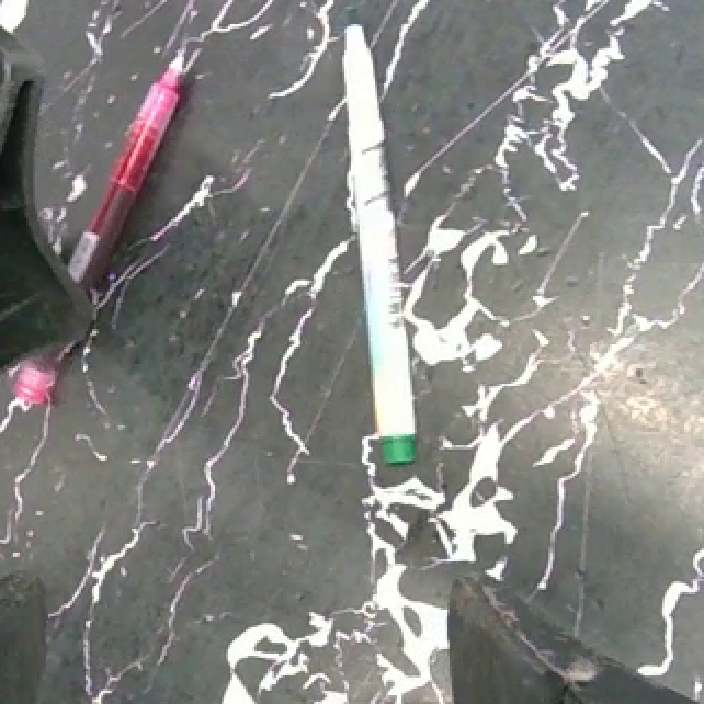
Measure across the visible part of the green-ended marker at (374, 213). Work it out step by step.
Physical size ≈ 13.4 cm
Endpoints: (355, 22), (400, 463)
Size in the image = √((400 − 355)² + (463 − 22)²) = 443 px
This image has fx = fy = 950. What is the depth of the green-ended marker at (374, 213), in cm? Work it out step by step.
Depth = focal length × physical size / size in the image = 950 × 13.4 / 443 = 28.7 cm
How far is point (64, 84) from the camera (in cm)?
31.6
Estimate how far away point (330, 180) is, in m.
0.287
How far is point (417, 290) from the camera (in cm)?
27.8
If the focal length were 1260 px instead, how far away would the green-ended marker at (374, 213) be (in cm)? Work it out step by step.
Depth = focal length × physical size / size in the image = 1260 × 13.4 / 443 = 38.1 cm
